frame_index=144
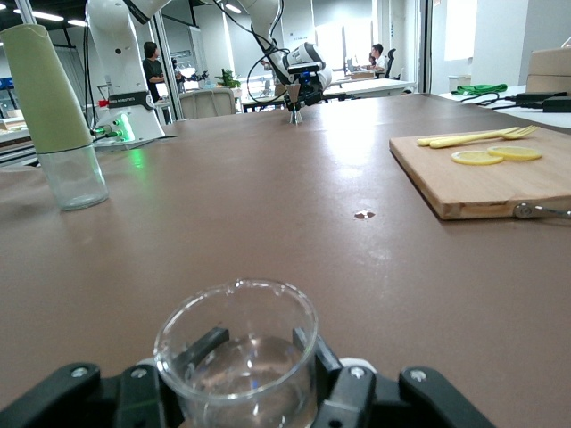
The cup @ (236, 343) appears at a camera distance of 6 in.
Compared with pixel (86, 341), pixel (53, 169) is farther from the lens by 10 in.
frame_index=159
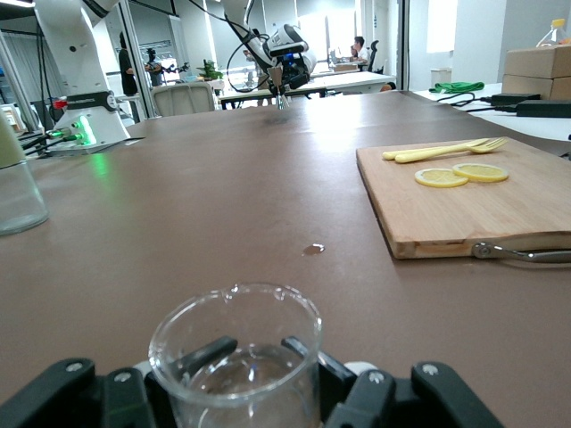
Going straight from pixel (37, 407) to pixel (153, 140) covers 40 in.
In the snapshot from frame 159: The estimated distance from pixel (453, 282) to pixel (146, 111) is 65 in.
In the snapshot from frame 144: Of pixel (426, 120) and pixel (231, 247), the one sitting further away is pixel (426, 120).
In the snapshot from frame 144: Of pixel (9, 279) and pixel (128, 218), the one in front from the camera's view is pixel (9, 279).
